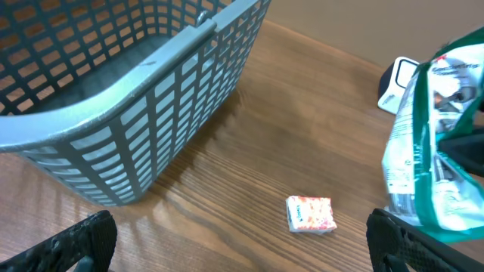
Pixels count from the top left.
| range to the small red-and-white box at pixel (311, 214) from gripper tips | 0.327 m |
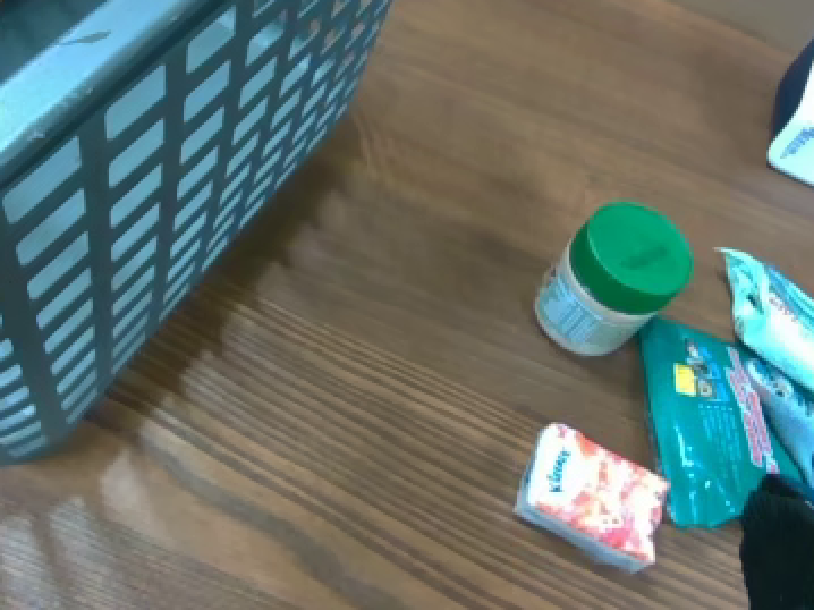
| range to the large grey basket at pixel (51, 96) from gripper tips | 0.106 m |
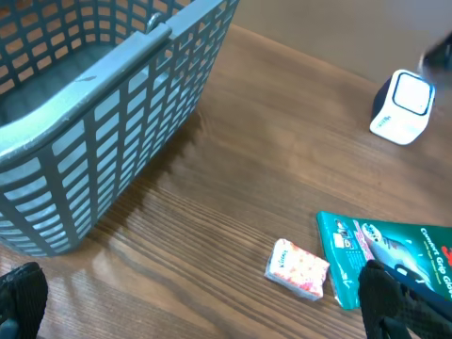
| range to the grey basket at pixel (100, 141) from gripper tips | 0.155 m |
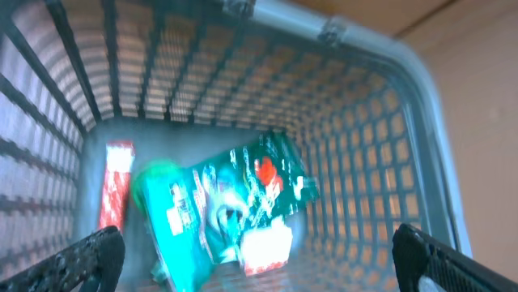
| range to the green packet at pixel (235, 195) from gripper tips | 0.305 m |
